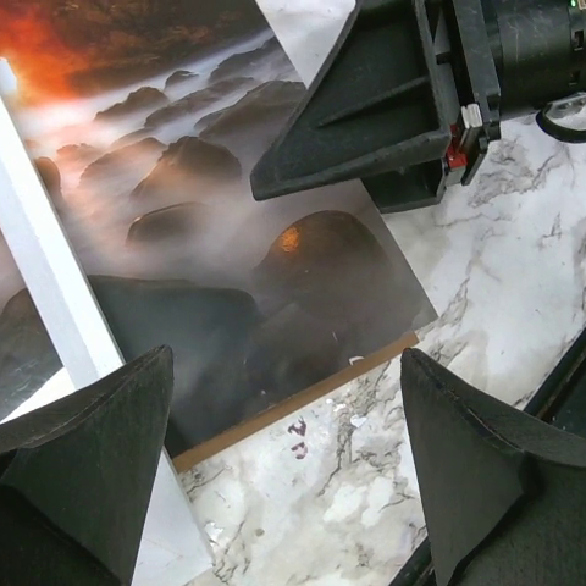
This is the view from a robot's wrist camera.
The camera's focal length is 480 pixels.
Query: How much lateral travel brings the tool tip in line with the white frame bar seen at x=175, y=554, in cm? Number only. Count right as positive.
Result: -4.9
